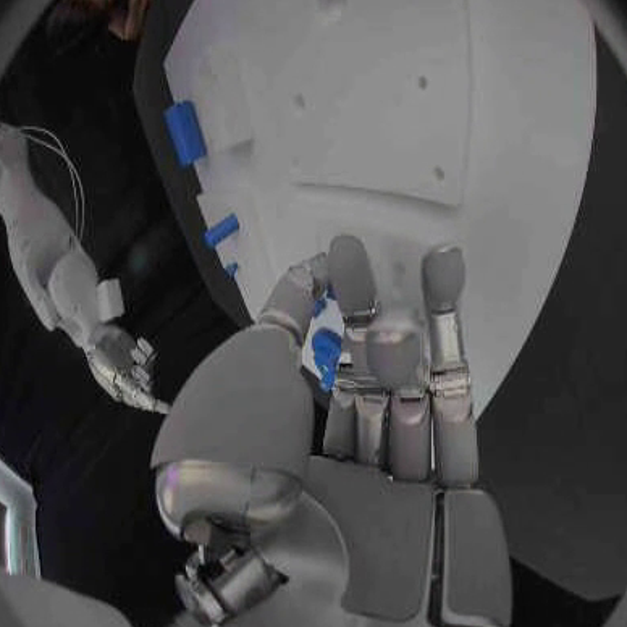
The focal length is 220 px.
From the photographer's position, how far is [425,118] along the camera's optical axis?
0.07m

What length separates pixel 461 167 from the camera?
7.4 cm

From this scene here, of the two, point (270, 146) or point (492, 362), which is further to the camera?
point (270, 146)

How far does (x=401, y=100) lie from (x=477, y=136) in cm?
3.5

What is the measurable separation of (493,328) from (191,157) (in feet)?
1.03

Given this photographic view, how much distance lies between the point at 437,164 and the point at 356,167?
0.145 ft

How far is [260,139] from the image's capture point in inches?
6.19

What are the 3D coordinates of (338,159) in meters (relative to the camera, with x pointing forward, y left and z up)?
(0.115, -0.014, 0.071)

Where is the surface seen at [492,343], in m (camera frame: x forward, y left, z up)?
(0.106, -0.107, -0.012)

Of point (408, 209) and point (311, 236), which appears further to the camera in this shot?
point (311, 236)

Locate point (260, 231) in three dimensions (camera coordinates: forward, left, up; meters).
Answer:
(0.230, 0.056, 0.071)

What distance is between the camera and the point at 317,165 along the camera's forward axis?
0.420ft

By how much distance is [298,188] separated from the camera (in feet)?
0.52

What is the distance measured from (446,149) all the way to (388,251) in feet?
0.19

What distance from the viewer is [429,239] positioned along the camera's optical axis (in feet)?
0.35

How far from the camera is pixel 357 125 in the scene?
9.7 centimetres

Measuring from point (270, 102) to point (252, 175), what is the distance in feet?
0.23

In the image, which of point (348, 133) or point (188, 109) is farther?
point (188, 109)

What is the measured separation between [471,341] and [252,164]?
0.21 m

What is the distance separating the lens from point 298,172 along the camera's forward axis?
14.2cm

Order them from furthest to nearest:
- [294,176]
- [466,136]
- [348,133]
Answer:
[294,176] → [348,133] → [466,136]

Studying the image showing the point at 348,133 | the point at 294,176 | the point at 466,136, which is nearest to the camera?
the point at 466,136

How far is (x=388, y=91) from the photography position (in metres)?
0.08
